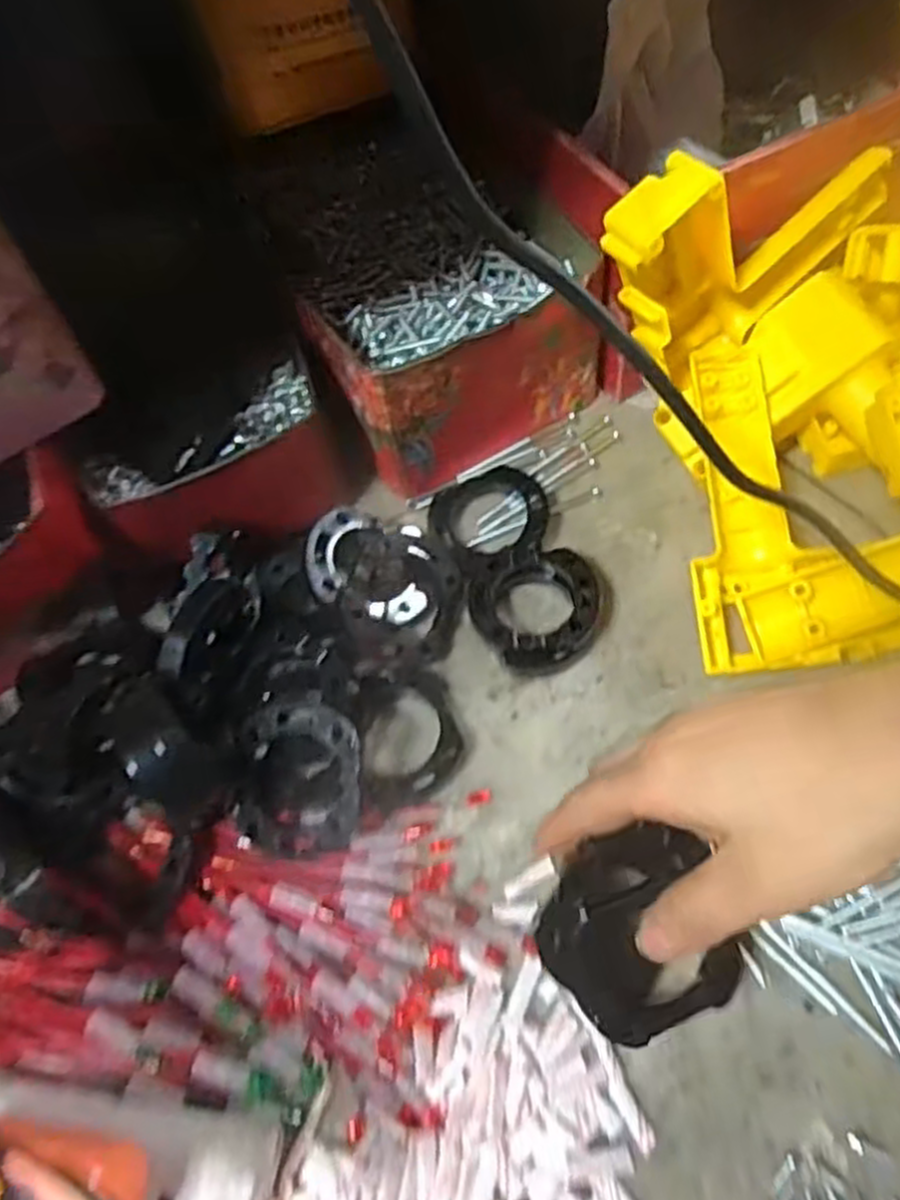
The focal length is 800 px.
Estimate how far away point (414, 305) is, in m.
0.365
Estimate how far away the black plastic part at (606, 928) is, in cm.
27.2
